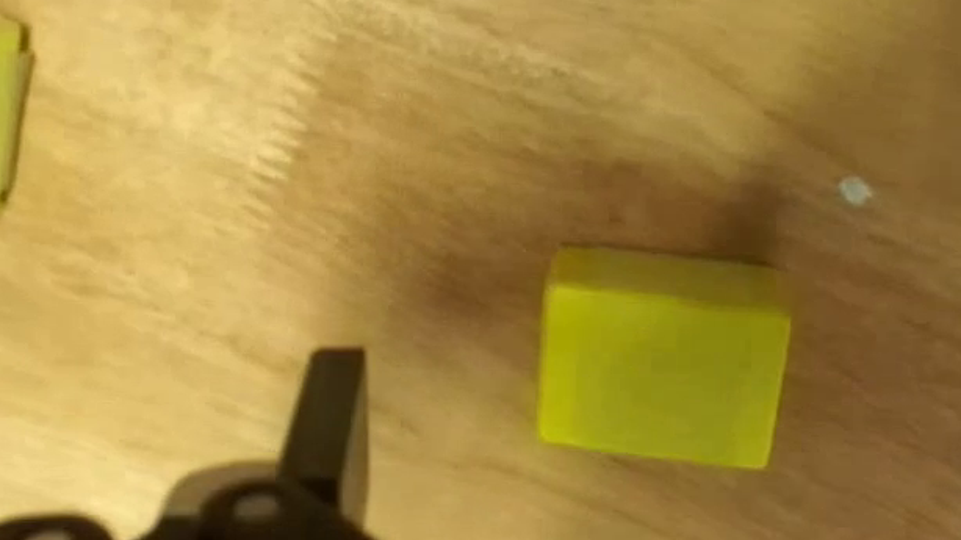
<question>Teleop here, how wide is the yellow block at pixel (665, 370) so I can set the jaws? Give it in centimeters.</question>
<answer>3.7cm.</answer>
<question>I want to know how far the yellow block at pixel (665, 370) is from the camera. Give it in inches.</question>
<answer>6.9in.</answer>
